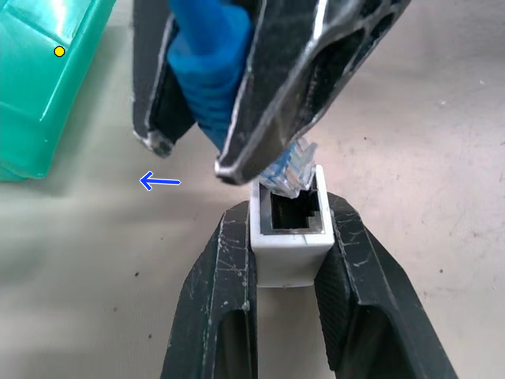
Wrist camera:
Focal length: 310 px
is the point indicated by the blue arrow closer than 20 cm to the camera yes
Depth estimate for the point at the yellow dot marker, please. 10.2 cm
